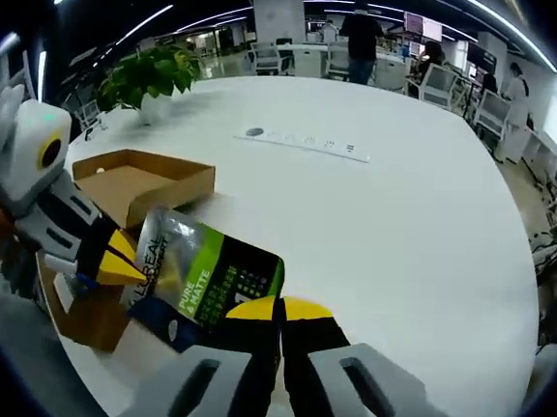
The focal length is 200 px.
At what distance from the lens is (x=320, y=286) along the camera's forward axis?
0.676ft

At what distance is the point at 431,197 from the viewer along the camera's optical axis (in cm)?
27.4

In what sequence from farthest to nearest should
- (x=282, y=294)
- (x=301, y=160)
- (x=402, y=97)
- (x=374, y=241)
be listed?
1. (x=402, y=97)
2. (x=301, y=160)
3. (x=374, y=241)
4. (x=282, y=294)

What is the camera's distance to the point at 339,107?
521 millimetres

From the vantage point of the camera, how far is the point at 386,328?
163 millimetres

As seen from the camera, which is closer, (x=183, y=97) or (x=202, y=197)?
(x=202, y=197)

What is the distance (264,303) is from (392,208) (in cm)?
25.0

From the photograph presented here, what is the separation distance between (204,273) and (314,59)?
3.090 meters

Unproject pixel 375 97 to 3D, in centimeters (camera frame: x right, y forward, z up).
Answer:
(35.0, 59.6, 39.9)

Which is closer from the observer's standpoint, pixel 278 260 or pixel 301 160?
pixel 278 260

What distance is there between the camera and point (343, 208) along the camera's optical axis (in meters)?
0.276

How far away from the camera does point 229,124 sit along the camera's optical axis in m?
0.489

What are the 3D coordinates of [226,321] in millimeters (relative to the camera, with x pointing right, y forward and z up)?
(-23, 77, -50)

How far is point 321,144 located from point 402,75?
2673mm

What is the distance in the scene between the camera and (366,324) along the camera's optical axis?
0.170m

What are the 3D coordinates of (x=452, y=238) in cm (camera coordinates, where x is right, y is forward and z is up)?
(25.7, 21.8, -4.5)

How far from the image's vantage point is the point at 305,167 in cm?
34.0

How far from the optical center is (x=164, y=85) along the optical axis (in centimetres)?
49.6

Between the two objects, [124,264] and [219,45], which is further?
[219,45]

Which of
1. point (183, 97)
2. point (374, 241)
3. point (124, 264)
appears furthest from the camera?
point (183, 97)

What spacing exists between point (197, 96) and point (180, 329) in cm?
90.7

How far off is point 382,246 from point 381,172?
0.501ft

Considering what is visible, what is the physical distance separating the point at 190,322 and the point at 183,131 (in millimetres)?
513
